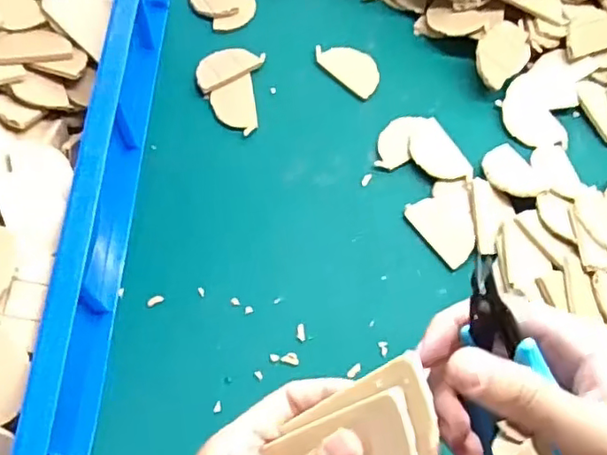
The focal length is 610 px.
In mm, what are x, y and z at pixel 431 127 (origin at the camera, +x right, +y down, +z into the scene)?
(126, -99, 597)

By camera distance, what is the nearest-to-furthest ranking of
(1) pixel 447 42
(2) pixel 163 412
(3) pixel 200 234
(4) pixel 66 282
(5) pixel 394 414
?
(5) pixel 394 414
(4) pixel 66 282
(2) pixel 163 412
(3) pixel 200 234
(1) pixel 447 42

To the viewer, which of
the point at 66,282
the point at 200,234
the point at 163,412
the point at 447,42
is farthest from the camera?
the point at 447,42

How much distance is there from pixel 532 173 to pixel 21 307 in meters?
0.448

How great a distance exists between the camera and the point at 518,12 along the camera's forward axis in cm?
62.4

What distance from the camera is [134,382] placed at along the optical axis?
500 mm

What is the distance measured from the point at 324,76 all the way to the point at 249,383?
0.320 m

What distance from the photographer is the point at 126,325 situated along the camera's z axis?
0.518 meters

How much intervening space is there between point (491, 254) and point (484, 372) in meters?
0.342

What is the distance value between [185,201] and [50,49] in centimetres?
17.5

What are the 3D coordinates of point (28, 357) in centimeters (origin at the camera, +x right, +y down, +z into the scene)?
(-18.1, 8.6, 40.0)

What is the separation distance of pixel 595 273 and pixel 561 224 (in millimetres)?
51

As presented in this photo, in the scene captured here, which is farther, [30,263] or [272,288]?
[272,288]

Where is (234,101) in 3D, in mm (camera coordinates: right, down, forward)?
(-71, -128, 615)

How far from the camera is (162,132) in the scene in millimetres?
593

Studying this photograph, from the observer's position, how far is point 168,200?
1.866ft

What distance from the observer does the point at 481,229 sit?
0.553 m

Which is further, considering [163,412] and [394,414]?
[163,412]

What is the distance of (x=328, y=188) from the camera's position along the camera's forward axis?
1.903 ft

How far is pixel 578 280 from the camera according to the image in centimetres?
50.3

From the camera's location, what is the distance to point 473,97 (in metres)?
0.623

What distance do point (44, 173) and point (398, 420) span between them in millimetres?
354

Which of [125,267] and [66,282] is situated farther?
[125,267]
